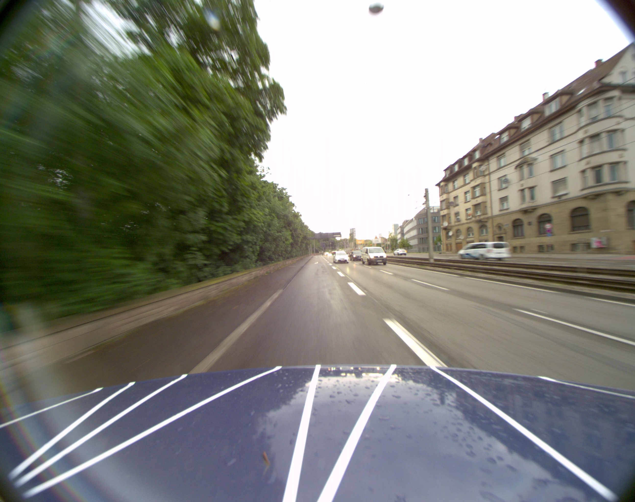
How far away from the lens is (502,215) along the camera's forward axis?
3409 centimetres

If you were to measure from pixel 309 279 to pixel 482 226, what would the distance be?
3871 cm

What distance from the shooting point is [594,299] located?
644 centimetres

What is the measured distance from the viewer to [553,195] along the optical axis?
26.8 m

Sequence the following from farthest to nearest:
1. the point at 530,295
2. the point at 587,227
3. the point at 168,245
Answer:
the point at 587,227 > the point at 530,295 > the point at 168,245

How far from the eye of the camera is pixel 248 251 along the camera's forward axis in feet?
42.0

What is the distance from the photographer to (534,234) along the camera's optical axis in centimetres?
2927

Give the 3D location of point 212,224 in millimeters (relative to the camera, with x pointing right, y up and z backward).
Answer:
(-4527, 1234, -9453)

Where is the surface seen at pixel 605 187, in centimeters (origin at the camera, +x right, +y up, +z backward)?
(2813, 648, -2189)

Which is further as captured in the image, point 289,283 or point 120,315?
point 289,283

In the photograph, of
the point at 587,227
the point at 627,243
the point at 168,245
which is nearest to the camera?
the point at 168,245

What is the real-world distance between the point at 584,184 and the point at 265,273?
34.0 metres

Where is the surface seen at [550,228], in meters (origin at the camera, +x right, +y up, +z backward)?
(26.01, 2.82, -25.03)

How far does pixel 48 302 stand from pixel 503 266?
2078 cm

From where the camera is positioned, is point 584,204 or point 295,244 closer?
point 584,204

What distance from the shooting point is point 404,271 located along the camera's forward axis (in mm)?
16333

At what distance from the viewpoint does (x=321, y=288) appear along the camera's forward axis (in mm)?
10047

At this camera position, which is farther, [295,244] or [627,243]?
[295,244]

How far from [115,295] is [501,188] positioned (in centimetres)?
4499

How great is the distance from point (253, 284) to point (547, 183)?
120 feet

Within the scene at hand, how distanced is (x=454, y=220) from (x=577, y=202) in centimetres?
2164

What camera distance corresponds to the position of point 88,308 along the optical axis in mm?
3846

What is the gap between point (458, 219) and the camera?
4366 cm
